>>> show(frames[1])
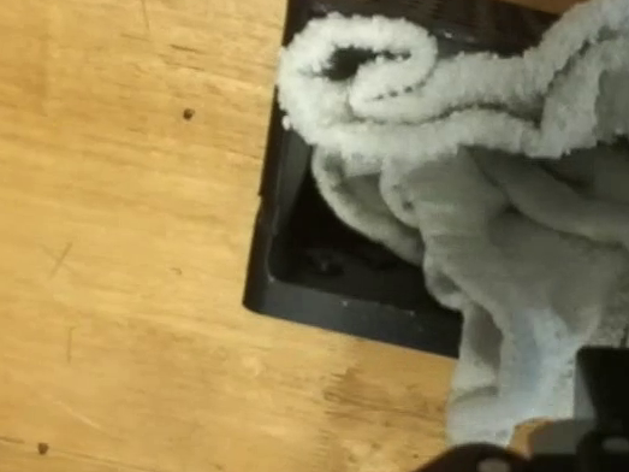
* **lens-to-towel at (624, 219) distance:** 8 inches
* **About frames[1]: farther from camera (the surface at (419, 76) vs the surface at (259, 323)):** The surface at (259, 323)
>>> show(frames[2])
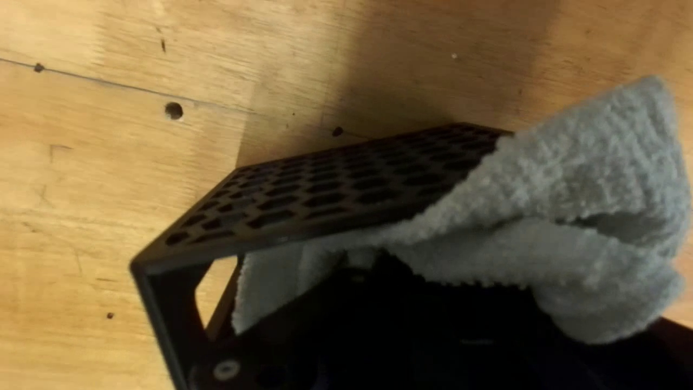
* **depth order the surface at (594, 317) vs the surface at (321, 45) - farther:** The surface at (321, 45)
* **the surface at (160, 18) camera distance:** 8 inches
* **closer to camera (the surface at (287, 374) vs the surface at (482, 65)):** The surface at (287, 374)
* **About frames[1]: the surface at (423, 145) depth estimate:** 8 inches
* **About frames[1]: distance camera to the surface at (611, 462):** 5 inches
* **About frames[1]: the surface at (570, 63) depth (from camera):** 7 inches
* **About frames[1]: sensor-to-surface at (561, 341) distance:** 7 inches
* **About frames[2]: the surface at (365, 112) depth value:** 9 inches
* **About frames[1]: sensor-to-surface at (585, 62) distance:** 7 inches
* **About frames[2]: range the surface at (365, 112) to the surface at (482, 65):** 3 inches
